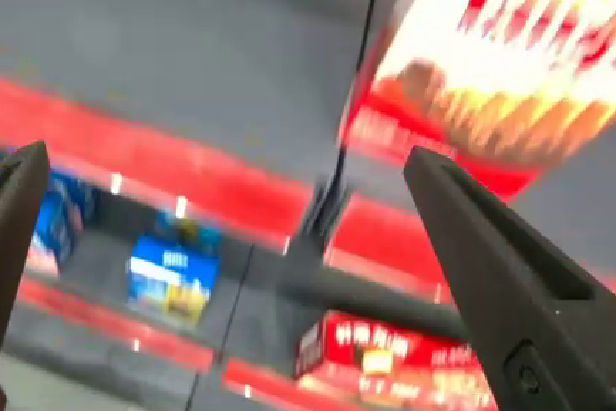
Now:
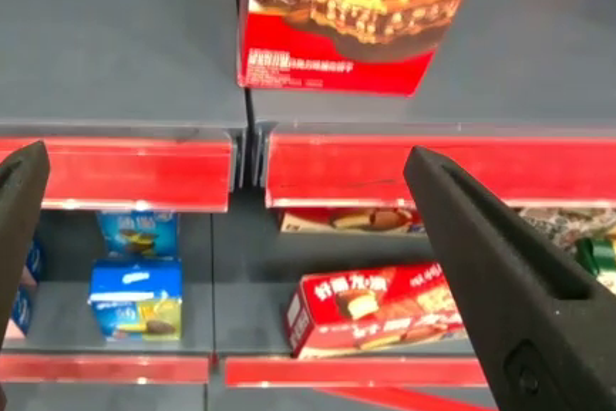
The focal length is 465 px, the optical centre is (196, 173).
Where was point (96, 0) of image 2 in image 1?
[228, 9]
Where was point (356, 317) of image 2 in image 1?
[367, 371]
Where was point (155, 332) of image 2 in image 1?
[176, 310]
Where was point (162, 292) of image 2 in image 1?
[195, 280]
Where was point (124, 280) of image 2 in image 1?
[164, 256]
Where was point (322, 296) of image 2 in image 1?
[341, 339]
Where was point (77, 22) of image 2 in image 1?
[206, 26]
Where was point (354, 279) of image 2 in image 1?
[378, 332]
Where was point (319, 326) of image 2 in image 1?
[328, 363]
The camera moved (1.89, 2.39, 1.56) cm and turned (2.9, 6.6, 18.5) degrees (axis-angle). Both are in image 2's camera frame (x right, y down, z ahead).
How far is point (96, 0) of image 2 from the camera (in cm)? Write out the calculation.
Same point in image 1: (228, 9)
Lens distortion: small
Corrected for the turn = (228, 9) rotated by (-2.9, -6.6, -18.5) degrees = (126, 41)
Disparity in y = 41 - 0 = 41 px
Pixels from centre = 41 - 173 = -132 px
Depth = (focal length × move down - pixels from centre × move ahead) / disparity = (465 × 2.39 - (-132) × 1.56) / 41 = (1111.35 - (-205.92)) / 41 = 1317.27 / 41 = 32.1 cm
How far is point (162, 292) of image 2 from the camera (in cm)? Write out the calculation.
Same point in image 1: (195, 280)
Lens distortion: small
Corrected for the turn = (195, 280) rotated by (-2.9, -6.6, -18.5) degrees = (180, 308)
Disparity in x = 180 - 162 = 18 px
Pixels from centre = 180 - 196 = -16 px
Depth = (focal length × move right - pixels from centre × move ahead) / disparity = (465 × 1.89 - (-16) × 1.56) / 18 = (878.85 - (-24.96)) / 18 = 903.81 / 18 = 50.2 cm
